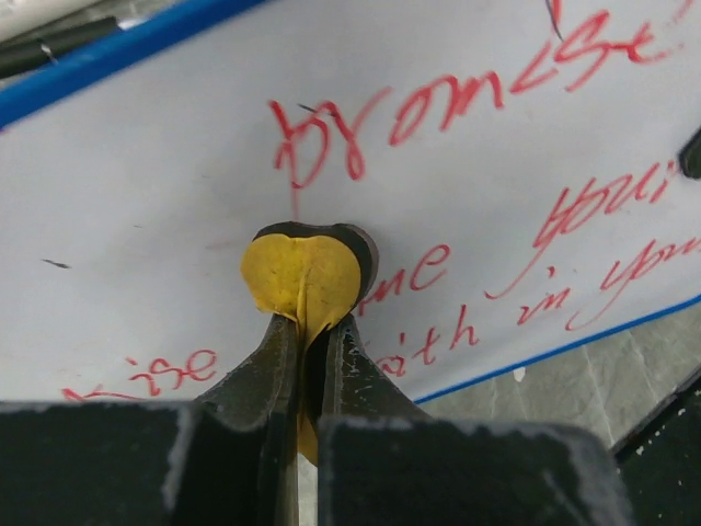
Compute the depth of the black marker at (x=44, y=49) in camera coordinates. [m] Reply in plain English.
About 0.167 m from the camera.
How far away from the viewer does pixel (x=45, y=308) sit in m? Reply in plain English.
Depth: 0.137 m.
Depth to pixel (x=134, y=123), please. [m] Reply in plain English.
That's 0.108 m.
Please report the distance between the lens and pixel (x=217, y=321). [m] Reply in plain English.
About 0.158 m from the camera.
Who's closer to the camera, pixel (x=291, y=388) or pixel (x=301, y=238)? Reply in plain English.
Pretty sure it's pixel (x=291, y=388).
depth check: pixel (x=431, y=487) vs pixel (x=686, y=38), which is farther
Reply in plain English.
That would be pixel (x=686, y=38).
